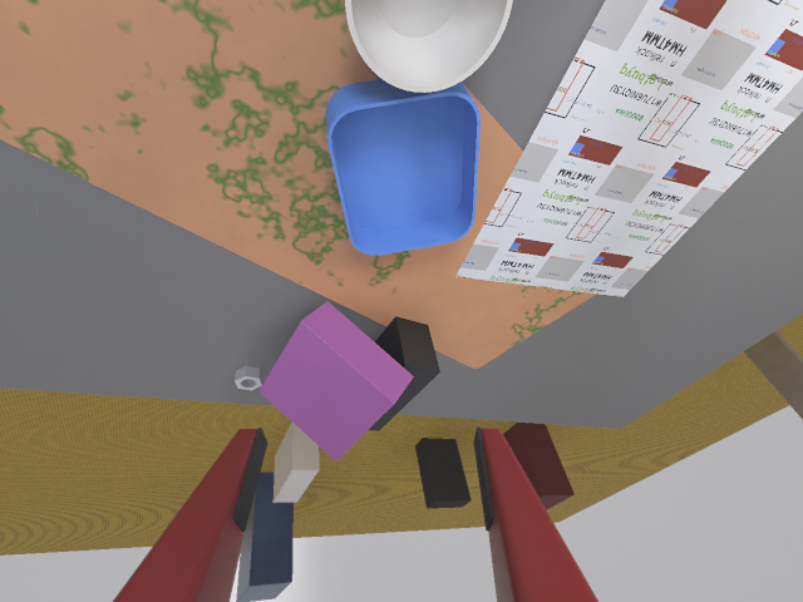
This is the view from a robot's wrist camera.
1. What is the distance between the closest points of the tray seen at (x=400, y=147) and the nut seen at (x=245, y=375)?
approx. 21.9 cm
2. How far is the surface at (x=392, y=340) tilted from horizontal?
approx. 90°
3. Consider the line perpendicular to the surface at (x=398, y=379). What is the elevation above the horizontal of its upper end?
approx. 0°
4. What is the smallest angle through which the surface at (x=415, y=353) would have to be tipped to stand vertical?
approx. 0°
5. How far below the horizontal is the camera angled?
approx. 42°
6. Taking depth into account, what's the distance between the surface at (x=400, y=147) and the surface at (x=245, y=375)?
approx. 29.4 cm
